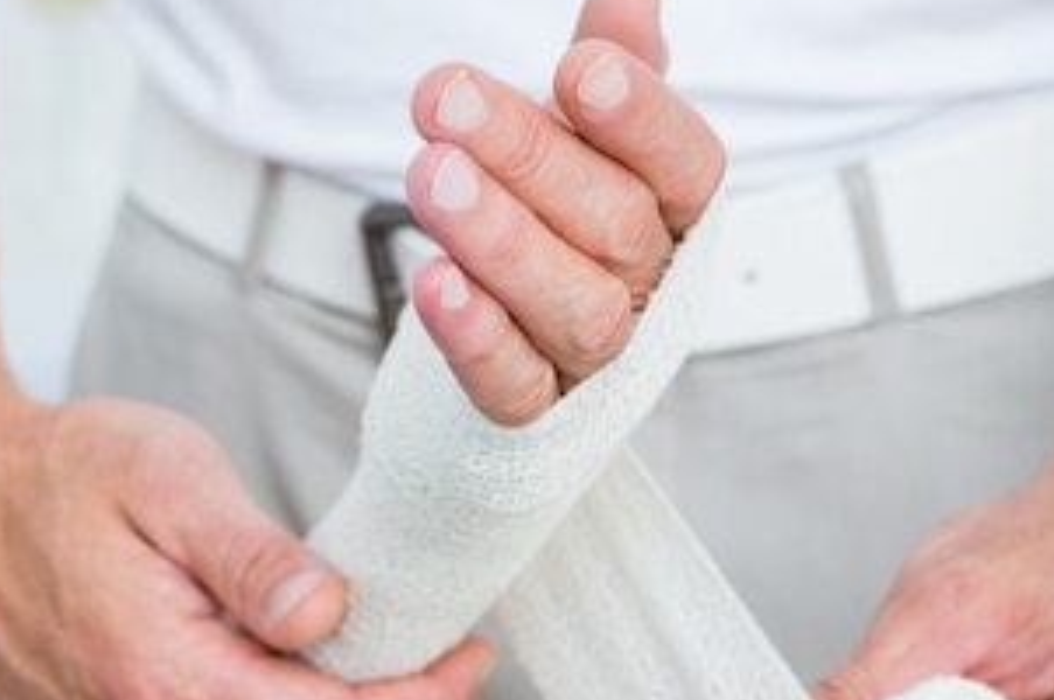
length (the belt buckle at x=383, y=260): 4.5cm
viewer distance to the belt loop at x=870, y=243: 142.8cm
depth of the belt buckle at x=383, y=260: 145.9cm
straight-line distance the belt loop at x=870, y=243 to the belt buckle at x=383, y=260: 16.0cm
